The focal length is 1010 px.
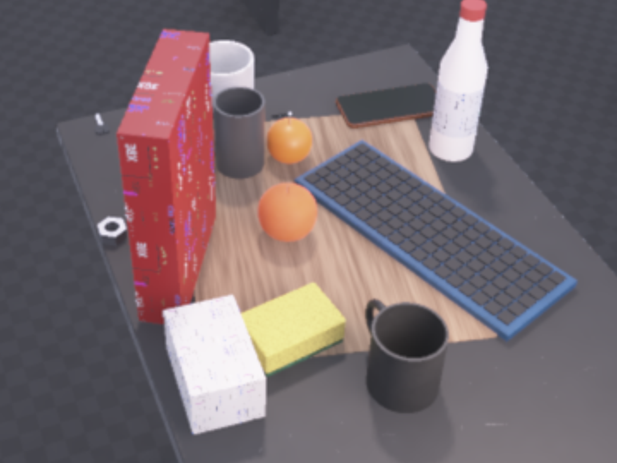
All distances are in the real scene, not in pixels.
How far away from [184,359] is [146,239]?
135 mm

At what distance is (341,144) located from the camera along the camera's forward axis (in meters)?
1.425

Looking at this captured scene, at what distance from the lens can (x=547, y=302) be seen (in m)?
1.205

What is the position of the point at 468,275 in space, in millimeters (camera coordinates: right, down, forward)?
(191, 52, 1227)

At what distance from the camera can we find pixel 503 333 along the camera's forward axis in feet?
3.847

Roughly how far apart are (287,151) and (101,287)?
0.815m

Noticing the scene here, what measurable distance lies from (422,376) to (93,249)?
1202mm

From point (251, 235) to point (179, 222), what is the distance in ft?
0.721

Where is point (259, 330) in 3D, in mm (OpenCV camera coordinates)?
(-54, 109, 1125)

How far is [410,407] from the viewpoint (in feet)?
3.584

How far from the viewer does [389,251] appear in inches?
49.68

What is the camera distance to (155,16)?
9.105 ft

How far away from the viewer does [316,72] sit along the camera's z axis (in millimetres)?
1552

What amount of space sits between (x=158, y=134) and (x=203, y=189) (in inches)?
8.56

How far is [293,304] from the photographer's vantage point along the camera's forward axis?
3.788 feet

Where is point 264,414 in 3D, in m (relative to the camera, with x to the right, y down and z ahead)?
(-0.047, 0.194, 1.085)

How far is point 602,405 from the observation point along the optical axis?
1.120 m

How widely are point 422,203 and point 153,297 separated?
383 millimetres
